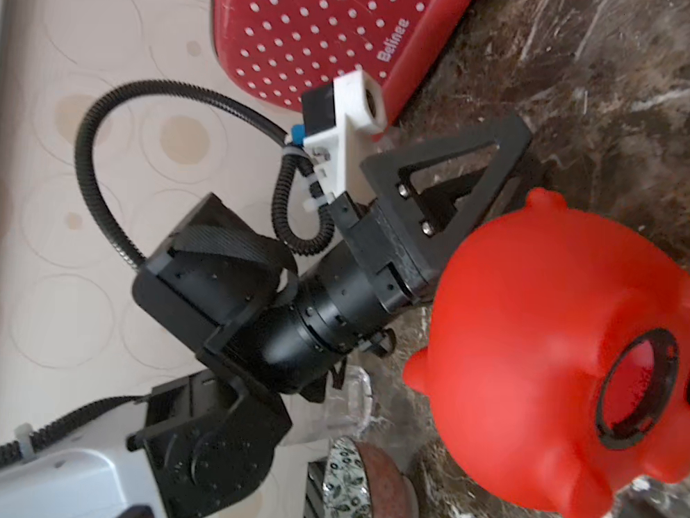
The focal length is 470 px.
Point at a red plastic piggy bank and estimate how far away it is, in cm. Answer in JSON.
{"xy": [571, 325], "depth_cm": 14.4}
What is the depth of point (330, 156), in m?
0.297
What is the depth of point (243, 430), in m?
0.263
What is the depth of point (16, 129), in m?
0.532
